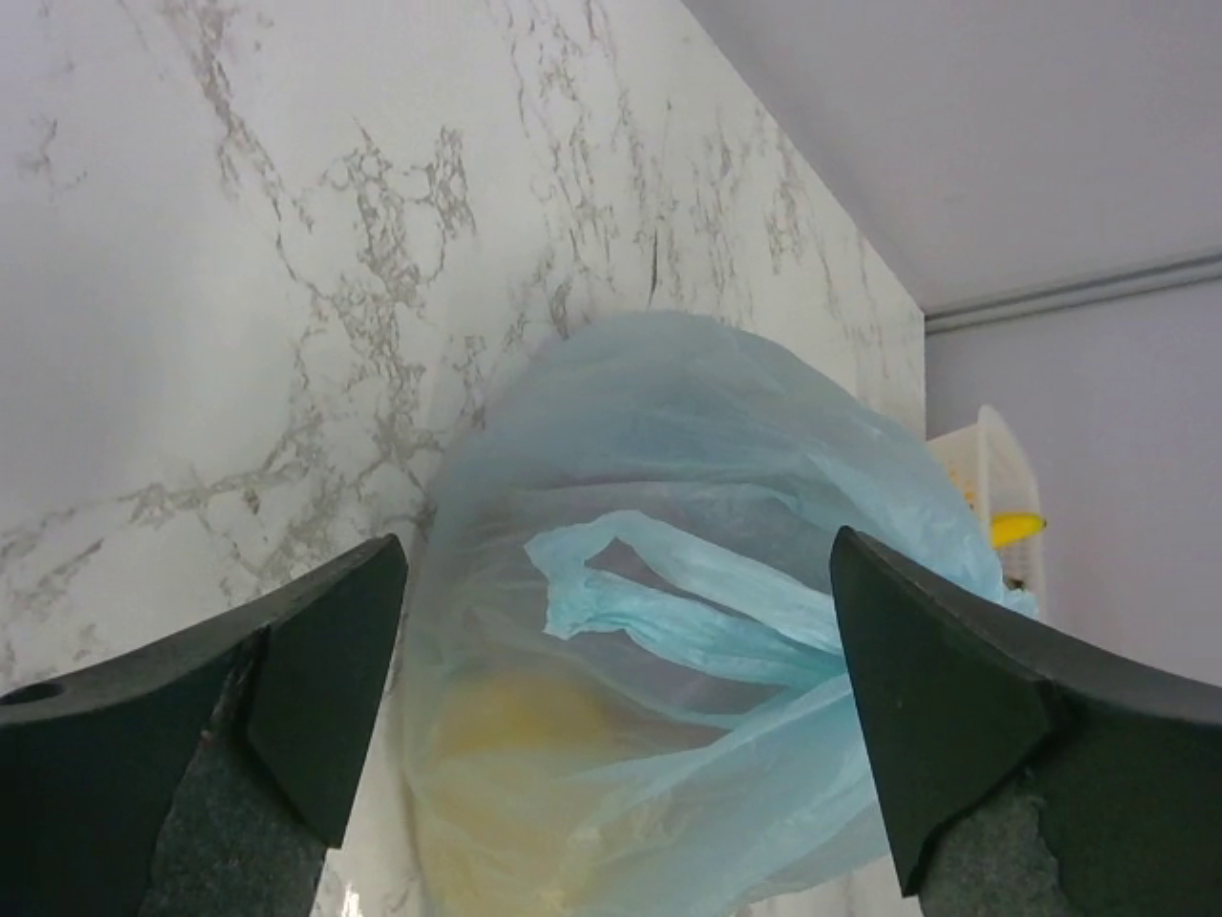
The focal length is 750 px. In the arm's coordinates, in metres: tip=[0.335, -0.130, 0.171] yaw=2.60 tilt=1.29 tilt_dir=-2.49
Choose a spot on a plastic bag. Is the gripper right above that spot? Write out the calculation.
Plastic bag: at (634, 744)
Going straight down, the gripper lands at: (242, 586)
Offset right in the image ≈ 0.078 m
Offset up in the image ≈ -0.049 m
Image right, in the arm's axes = (cos(yaw), sin(yaw)) = (cos(2.60), sin(2.60)) = (-0.857, 0.516)
Image up, in the arm's axes = (-sin(yaw), cos(yaw)) = (-0.516, -0.857)
Move = offset right × image right + offset up × image up = 0.078 × (-0.857, 0.516) + (-0.049) × (-0.516, -0.857) = (-0.042, 0.082) m
Target = tip + move = (0.335, -0.130) + (-0.042, 0.082) = (0.293, -0.048) m
Distance to move = √((-0.042)² + 0.082²) = 0.092 m
Lined up (within 0.02 m)? 0.092 ≥ 0.02, so no
